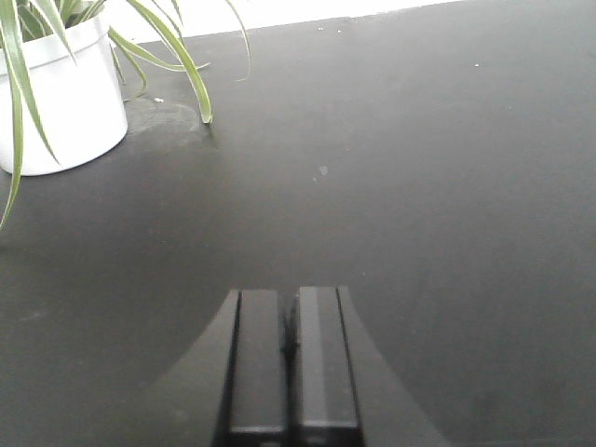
How far does the camera sit from the spot at pixel column 538, row 274? Use a full sentence. From the look of it, the spot at pixel column 538, row 274 is 28.4 cm from the camera.
What's the camera depth reading for the spot at pixel column 155, row 276? Use a full sentence. In this image, the depth of the spot at pixel column 155, row 276 is roughly 33.0 cm.
what depth is the spot at pixel column 222, row 114 at
Use a full sentence. The z-distance from the camera to the spot at pixel column 222, row 114 is 53.8 cm.
distance from the spot at pixel column 222, row 114 to the spot at pixel column 18, row 303? Use a full sentence. distance from the spot at pixel column 222, row 114 to the spot at pixel column 18, row 303 is roughly 29.8 cm
Say the depth of the spot at pixel column 251, row 140. Use a full sentence. From the lens, the spot at pixel column 251, row 140 is about 47.6 cm away.
Estimate the camera's range to the spot at pixel column 125, row 259. Use a full sentence. The spot at pixel column 125, row 259 appears at a camera distance of 35.0 cm.
